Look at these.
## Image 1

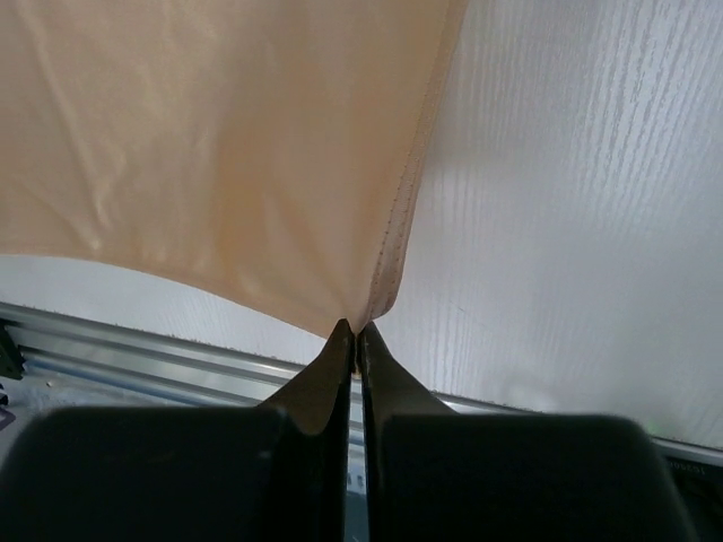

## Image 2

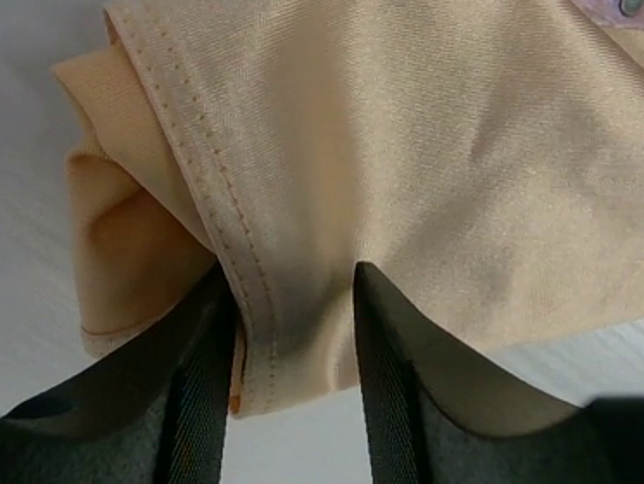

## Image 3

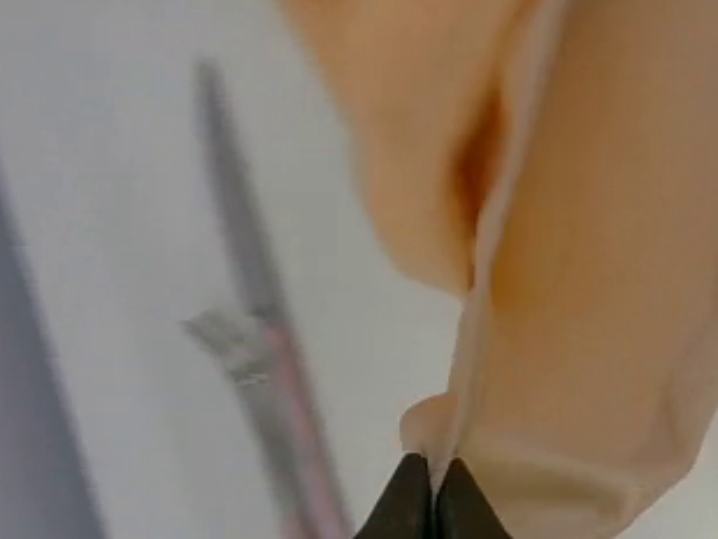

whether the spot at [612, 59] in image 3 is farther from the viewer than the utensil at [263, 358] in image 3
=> No
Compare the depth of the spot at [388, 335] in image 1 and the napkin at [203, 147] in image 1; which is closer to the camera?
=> That would be the napkin at [203, 147] in image 1.
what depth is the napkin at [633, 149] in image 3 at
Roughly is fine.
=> I'd estimate 11 in.
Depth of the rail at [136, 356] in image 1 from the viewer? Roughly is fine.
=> Around 14 in.
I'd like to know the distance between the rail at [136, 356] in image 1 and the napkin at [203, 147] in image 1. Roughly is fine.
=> It comes to 8 in.
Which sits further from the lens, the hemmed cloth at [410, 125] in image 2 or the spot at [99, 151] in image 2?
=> That's the hemmed cloth at [410, 125] in image 2.
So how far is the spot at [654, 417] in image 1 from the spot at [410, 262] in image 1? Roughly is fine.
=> Around 6 in, point to point.
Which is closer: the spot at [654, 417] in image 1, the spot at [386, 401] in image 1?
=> I'd say the spot at [386, 401] in image 1.
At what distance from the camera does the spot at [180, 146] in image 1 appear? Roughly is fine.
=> It's roughly 9 in from the lens.
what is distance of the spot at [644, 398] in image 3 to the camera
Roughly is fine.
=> Its depth is about 11 in.
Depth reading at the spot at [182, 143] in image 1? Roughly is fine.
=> It's about 9 in away.
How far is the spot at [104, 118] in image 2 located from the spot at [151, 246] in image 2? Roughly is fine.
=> About 1 in, straight-line.
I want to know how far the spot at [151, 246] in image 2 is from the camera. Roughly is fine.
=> 5 in or so.
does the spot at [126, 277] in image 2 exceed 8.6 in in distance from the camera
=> No
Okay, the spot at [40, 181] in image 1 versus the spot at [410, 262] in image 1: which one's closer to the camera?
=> It looks like the spot at [410, 262] in image 1 is nearer.
